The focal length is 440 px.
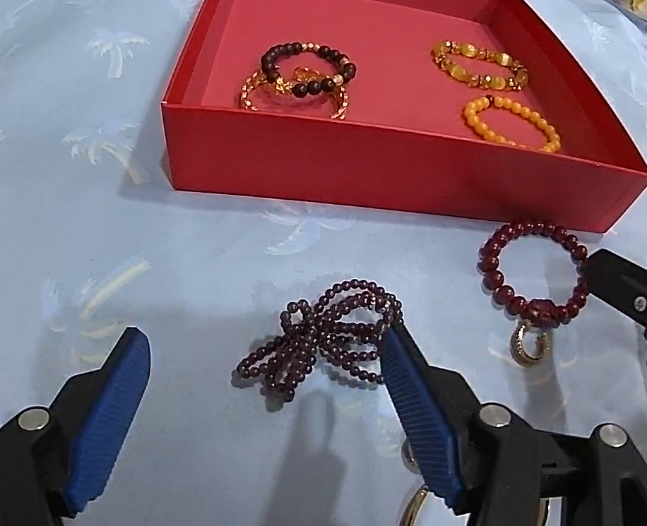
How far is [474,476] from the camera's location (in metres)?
0.070

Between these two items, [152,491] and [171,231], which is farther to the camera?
[171,231]

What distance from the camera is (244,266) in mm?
167

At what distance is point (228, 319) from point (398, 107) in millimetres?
161

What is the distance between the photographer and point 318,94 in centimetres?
23.1

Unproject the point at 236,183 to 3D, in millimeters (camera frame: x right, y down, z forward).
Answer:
(-36, -33, 178)

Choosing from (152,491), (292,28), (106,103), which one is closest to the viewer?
(152,491)

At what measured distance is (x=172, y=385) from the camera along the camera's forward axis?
138 mm

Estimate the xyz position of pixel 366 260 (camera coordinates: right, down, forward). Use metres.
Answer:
(0.018, -0.001, 0.178)

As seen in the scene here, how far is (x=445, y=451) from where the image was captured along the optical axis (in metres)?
0.075

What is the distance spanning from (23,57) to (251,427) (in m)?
0.266

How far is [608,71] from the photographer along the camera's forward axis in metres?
0.354

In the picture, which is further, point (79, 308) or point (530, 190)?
point (530, 190)

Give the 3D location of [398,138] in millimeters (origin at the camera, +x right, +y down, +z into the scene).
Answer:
(29, -46, 158)

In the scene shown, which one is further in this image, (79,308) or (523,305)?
(523,305)

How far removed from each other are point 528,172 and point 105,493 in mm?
204

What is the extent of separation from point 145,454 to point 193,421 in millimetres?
20

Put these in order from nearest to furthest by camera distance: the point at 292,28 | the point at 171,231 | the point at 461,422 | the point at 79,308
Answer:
the point at 461,422 → the point at 79,308 → the point at 171,231 → the point at 292,28

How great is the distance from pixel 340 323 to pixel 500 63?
0.862 ft

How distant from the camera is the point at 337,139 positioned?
15.8cm

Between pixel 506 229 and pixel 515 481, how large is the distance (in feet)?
0.496

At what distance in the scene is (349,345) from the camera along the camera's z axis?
0.509ft

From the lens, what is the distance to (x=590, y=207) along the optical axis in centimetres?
19.5
